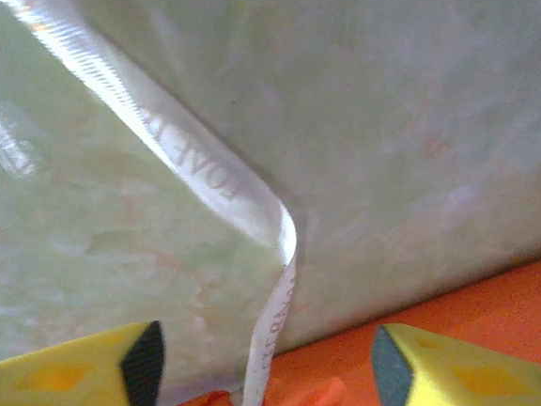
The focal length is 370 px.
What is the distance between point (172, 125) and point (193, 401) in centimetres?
21.0

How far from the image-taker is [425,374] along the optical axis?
67 mm

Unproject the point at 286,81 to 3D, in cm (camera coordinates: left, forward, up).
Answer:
(-0.5, 11.2, 3.7)

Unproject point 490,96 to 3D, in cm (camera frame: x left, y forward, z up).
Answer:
(-8.0, 13.4, 3.9)

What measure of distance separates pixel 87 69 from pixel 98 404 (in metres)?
0.080

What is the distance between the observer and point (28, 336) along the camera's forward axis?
0.179 meters

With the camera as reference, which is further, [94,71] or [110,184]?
[110,184]

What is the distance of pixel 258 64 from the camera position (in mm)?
106

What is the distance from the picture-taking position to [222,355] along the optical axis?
245 mm

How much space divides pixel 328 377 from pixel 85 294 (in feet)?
0.489

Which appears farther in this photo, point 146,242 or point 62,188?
point 146,242

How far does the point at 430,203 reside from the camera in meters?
0.174

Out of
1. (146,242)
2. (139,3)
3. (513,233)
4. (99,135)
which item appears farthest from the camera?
(513,233)

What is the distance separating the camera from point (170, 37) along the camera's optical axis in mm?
95

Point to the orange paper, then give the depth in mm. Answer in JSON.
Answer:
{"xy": [499, 307], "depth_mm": 215}

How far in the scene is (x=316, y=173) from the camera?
0.469ft

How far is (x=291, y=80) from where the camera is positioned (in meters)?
0.112

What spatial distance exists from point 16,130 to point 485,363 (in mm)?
129
